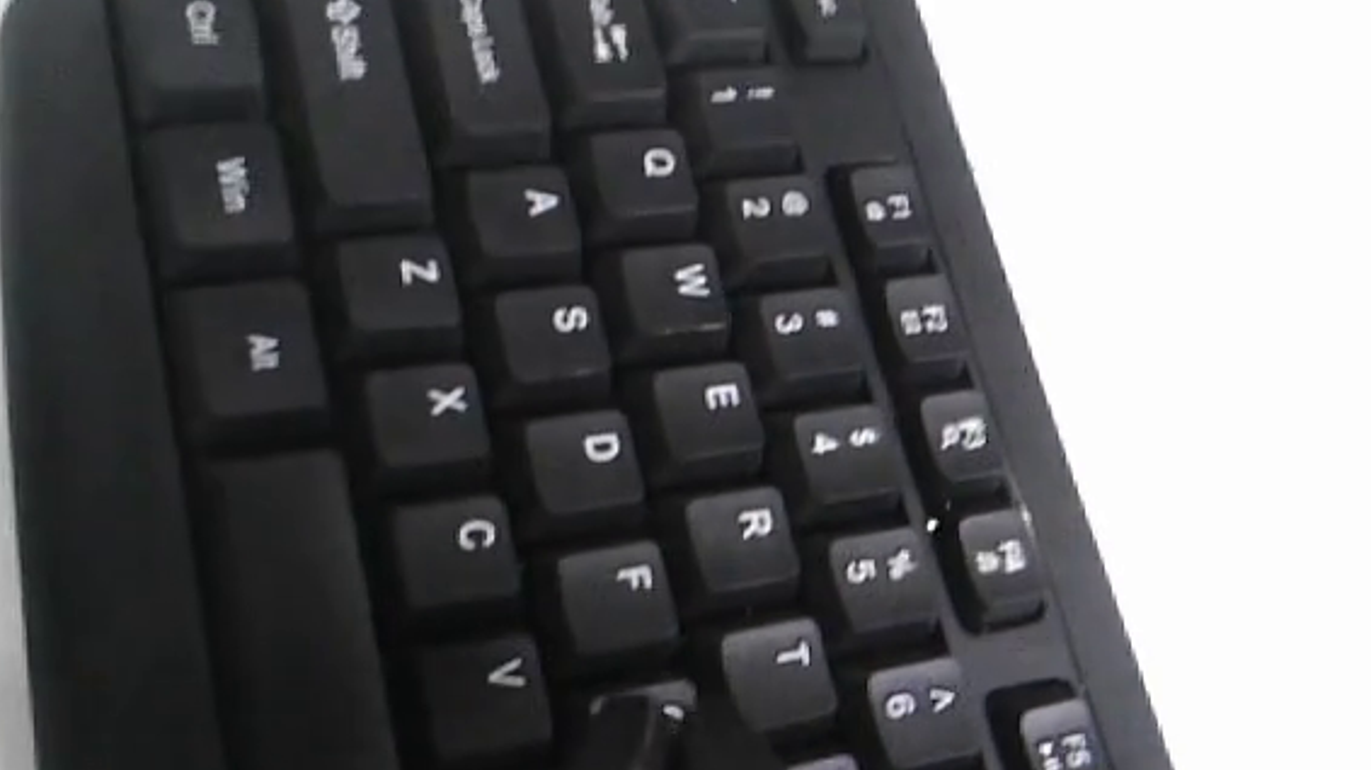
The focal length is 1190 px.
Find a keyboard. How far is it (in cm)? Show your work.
Pixel: (509, 352)
Edge pixels: (23, 559), (1098, 559)
Apparent size = 1098 - 23 = 1075 px
True size: about 14.8 cm
Distance from the camera = focal length * true size / apparent size = 1190 * 14.8 / 1075 = 16.4 cm
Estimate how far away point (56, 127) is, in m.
0.160
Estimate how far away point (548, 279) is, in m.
0.169
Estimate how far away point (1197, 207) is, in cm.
23.6
